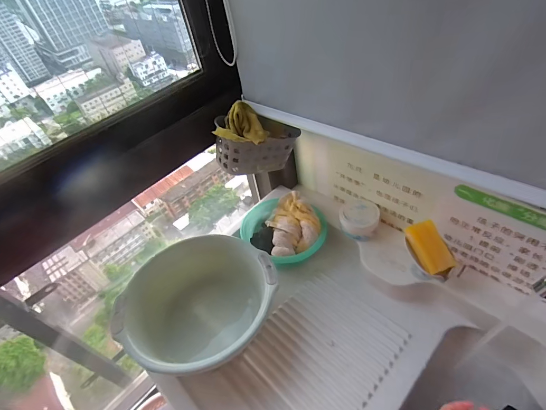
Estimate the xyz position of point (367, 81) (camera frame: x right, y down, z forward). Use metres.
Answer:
(0.158, -0.205, 0.516)

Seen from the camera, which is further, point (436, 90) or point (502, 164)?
point (436, 90)

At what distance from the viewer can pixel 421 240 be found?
0.648 m

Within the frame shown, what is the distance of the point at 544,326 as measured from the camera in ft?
1.939

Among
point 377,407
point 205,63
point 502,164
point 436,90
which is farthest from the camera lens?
point 205,63

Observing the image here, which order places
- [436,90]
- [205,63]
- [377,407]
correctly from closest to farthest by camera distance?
[436,90]
[377,407]
[205,63]

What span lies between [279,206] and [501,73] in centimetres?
59.1

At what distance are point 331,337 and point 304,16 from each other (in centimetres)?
62.9

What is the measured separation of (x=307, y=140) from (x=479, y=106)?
1.525 ft

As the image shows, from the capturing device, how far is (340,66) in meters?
0.535

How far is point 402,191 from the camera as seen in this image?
70.2 centimetres

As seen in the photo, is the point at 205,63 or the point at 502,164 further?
the point at 205,63

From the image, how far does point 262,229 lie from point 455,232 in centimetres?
46.6

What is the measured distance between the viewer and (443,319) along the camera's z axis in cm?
66.2

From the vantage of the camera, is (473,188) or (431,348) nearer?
(473,188)

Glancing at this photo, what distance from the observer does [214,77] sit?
73.5 cm

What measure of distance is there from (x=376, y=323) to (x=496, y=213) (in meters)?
0.323

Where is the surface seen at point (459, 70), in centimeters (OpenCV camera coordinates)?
(25.1, -18.1, 41.8)

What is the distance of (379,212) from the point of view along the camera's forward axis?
0.759m

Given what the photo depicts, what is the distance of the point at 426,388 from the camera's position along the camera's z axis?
0.683m

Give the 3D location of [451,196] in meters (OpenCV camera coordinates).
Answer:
(0.352, -0.016, 0.610)

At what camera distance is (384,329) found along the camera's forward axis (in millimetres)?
664

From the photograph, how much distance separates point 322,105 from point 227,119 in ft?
0.677
